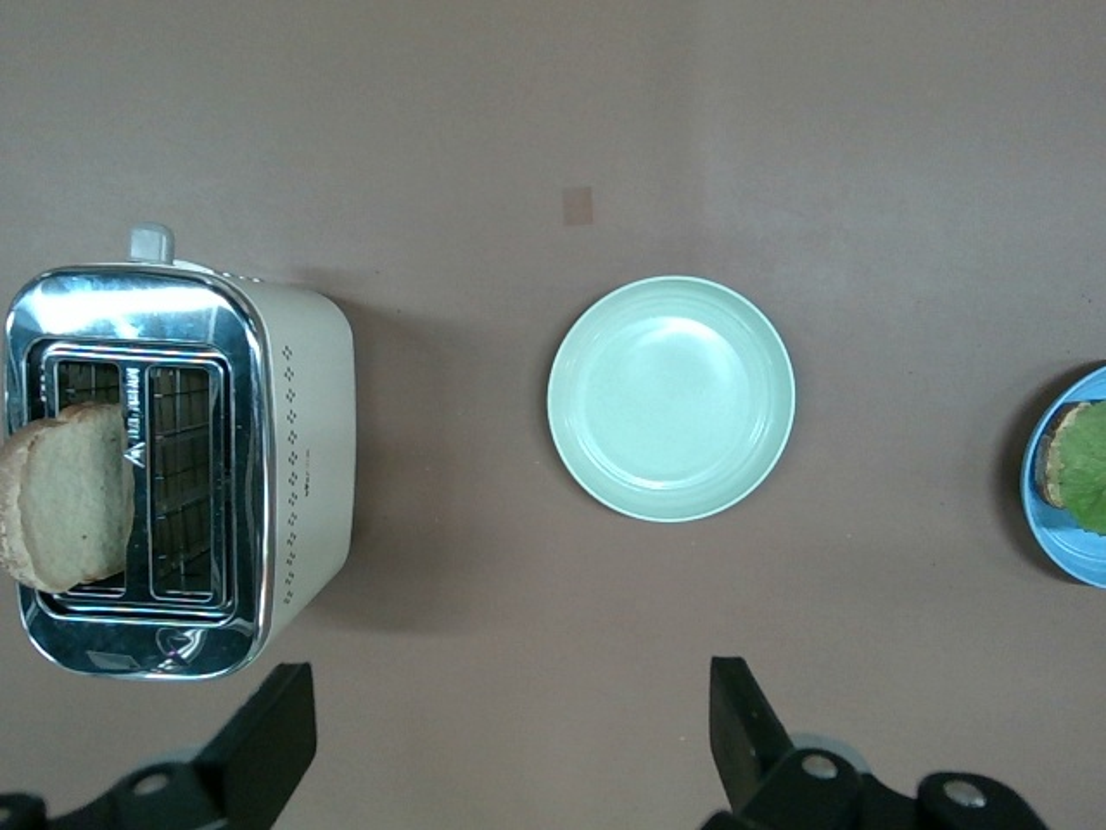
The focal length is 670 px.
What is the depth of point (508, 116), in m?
0.532
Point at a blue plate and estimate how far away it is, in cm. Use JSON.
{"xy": [1077, 549], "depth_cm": 56.2}
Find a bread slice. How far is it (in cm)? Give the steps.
Location: (66, 476)
Endpoints: (67, 408), (67, 590)
Apparent size = 590 − 408 = 182 px
Physical size ≈ 10.2 cm
Depth = focal length × physical size ÷ apparent size = 670 × 10.2 ÷ 182 = 37.5 cm
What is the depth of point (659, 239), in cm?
54.4
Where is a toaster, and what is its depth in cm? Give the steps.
Location: (225, 370)
Endpoints: (180, 260), (180, 678)
Apparent size = 678 − 260 = 418 px
Physical size ≈ 25.0 cm
Depth = focal length × physical size ÷ apparent size = 670 × 25.0 ÷ 418 = 40.1 cm
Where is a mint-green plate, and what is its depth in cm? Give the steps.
Location: (669, 379)
Endpoints: (548, 399), (794, 399)
Apparent size = 794 − 548 = 246 px
Physical size ≈ 19.8 cm
Depth = focal length × physical size ÷ apparent size = 670 × 19.8 ÷ 246 = 53.9 cm
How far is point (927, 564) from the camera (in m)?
0.578
